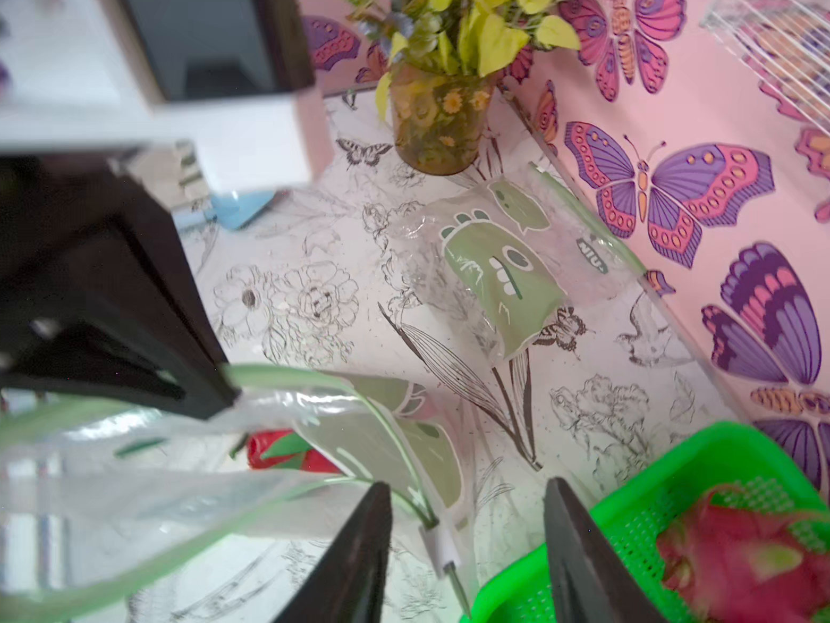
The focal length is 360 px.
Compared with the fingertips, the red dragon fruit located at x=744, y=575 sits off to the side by 235 millimetres right.
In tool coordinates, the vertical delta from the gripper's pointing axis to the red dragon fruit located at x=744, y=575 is 246 millimetres down.
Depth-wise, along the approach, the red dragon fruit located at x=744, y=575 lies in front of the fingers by 114 millimetres.
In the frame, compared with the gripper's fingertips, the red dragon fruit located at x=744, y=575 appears lower.
